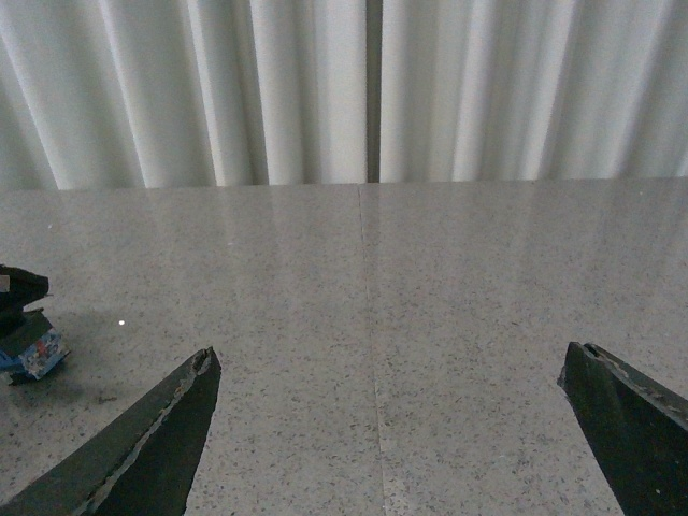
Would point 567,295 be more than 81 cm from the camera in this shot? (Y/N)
N
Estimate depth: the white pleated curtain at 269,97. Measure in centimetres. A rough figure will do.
Roughly 64 cm from the viewpoint.
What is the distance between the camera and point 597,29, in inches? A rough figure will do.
24 in from the camera.
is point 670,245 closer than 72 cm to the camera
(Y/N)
Y
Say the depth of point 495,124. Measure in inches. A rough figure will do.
Somewhere near 26 in.
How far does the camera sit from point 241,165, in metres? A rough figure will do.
I'd say 0.70 m.
